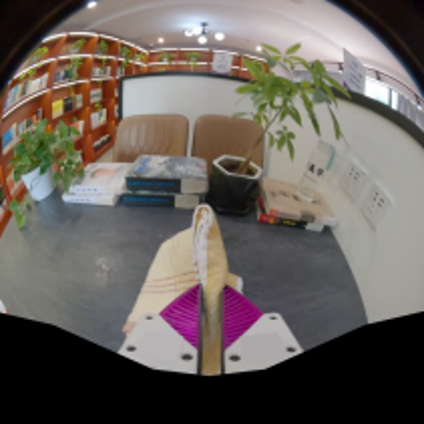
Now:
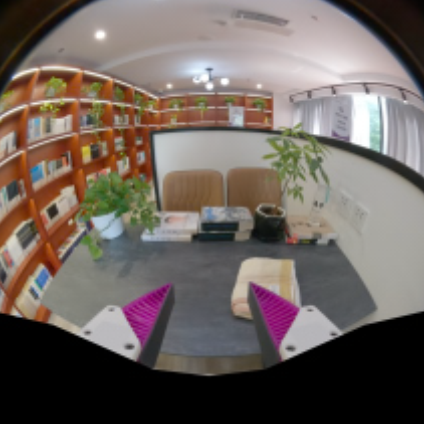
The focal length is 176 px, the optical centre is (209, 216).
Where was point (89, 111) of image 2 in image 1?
[66, 66]
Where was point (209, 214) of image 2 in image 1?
[144, 165]
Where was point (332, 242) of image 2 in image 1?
[328, 230]
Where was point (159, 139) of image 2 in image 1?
[129, 85]
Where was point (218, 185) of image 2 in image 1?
[181, 134]
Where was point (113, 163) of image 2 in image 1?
[87, 116]
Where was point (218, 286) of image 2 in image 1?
[124, 286]
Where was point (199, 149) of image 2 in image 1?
[173, 95]
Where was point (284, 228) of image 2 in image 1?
[257, 196]
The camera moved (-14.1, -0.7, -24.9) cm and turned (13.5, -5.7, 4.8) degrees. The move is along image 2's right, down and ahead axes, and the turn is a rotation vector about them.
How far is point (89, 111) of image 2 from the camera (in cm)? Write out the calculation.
Same point in image 1: (66, 66)
Lens distortion: too large to triangulate
Depth ~ 161.9 cm
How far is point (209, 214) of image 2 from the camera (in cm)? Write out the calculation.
Same point in image 1: (144, 165)
Lens distortion: too large to triangulate
Depth ~ 72.6 cm
